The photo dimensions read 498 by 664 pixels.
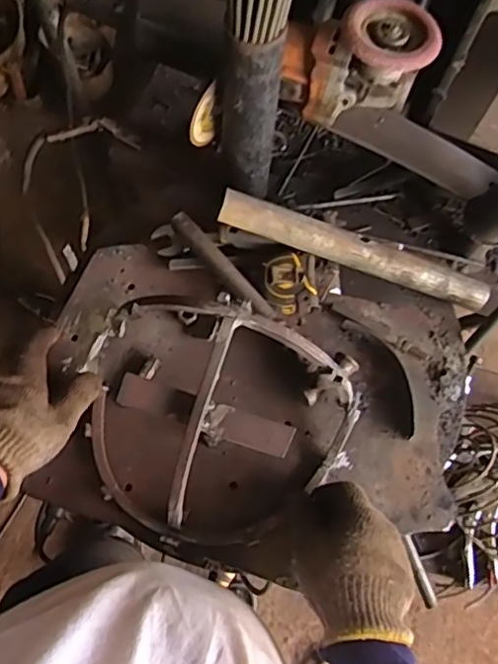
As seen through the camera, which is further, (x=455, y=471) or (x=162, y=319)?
(x=455, y=471)

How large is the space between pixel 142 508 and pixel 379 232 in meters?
0.396

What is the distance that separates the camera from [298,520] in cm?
48.7

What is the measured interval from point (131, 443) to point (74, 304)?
0.159 m

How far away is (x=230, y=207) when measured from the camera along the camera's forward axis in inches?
22.62

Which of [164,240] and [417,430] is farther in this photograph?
[164,240]

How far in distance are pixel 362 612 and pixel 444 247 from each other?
1.375ft

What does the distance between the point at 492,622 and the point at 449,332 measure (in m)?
0.921

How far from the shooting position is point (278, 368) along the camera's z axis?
1.895 feet

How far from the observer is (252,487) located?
0.542 metres

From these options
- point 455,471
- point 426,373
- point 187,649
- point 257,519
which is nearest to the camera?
point 187,649

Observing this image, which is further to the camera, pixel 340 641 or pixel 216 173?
pixel 216 173

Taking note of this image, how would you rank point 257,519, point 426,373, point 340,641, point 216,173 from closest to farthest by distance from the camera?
point 340,641 < point 257,519 < point 426,373 < point 216,173

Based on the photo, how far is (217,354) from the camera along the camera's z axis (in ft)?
1.563

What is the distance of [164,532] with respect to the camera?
50.6 cm

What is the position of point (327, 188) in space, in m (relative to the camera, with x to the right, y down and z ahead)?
(0.086, -0.156, 0.682)

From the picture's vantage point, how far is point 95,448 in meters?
0.538

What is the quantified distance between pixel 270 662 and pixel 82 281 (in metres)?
0.406

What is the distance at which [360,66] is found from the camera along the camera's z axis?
56.6cm

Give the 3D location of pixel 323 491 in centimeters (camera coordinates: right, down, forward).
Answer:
(6.7, 14.3, 52.0)

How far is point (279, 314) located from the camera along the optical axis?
1.951 ft

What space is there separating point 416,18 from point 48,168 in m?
1.119

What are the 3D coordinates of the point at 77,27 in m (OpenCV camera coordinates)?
(-0.425, -0.743, 1.549)
